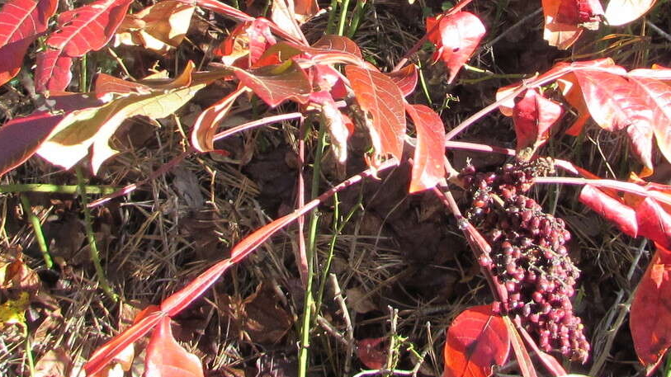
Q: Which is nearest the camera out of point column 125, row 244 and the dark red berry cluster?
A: The dark red berry cluster
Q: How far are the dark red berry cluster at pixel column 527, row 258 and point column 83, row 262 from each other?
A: Approx. 13.1 in
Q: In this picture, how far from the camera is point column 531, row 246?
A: Approx. 19.7 in
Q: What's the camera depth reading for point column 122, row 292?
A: Approx. 27.6 in
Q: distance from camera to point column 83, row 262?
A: Approx. 27.9 in
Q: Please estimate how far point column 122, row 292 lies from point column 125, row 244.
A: Approx. 1.2 in
